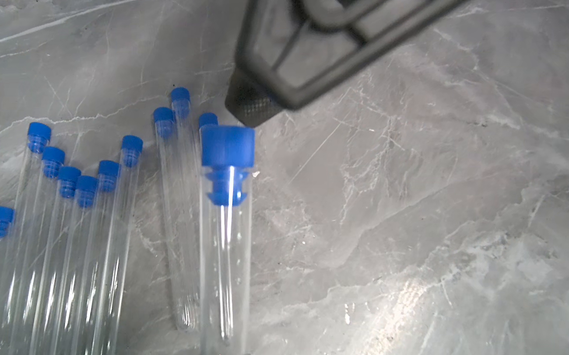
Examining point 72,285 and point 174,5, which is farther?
point 174,5

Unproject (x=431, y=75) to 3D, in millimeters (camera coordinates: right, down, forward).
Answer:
(120, -79, 282)

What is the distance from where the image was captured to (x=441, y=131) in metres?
0.263

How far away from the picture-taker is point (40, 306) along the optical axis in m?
0.171

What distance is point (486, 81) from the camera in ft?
0.940

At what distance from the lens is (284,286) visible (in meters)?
0.202

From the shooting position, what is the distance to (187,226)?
0.677ft

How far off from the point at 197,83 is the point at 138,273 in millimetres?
155

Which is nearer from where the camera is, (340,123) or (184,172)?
(184,172)

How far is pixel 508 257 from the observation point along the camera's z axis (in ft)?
0.762

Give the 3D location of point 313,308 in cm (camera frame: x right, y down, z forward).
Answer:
(1.8, 8.4, 19.9)

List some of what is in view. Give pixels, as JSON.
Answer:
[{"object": "thin clear plastic test tube", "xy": [226, 270]}]

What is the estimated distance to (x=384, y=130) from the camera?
10.12 inches

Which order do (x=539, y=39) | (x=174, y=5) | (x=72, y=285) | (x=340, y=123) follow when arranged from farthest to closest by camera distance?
(x=539, y=39) > (x=174, y=5) > (x=340, y=123) > (x=72, y=285)

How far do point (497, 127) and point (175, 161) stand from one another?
0.258 meters

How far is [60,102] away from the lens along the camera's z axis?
229 mm

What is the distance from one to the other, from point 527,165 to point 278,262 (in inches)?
8.06

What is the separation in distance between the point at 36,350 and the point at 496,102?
0.388 meters
